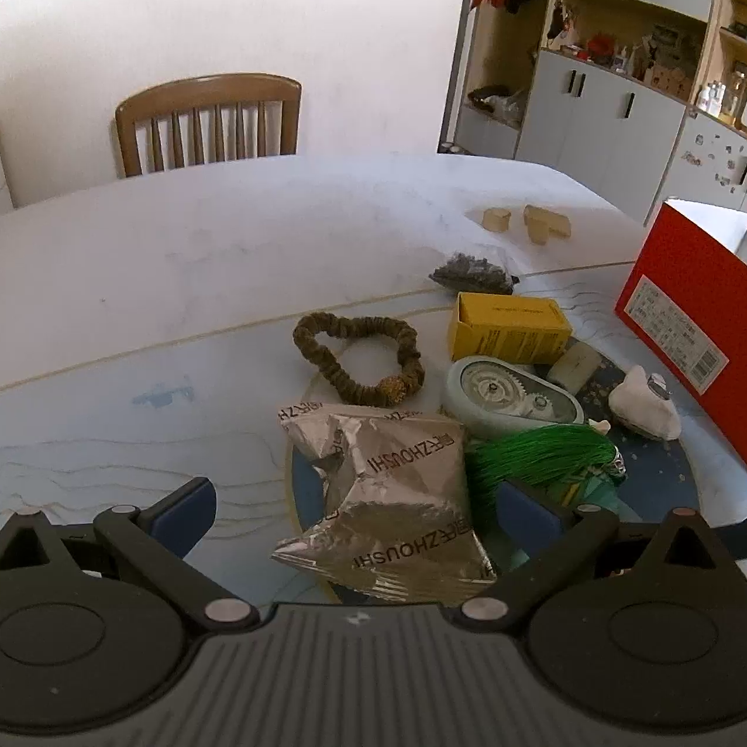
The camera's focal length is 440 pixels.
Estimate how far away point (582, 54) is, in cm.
174.4
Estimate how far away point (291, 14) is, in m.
0.807
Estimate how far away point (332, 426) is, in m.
0.176
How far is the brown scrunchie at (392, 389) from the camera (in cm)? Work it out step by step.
Actual size ≈ 6.5 cm
Edges: (303, 355), (421, 365)
Size in pixels = sqrt((421 - 303)^2 + (365 - 355)^2) = 118 px
Distance = focal length * actual size / size in pixels = 440 * 6.5 / 118 = 24.2 cm
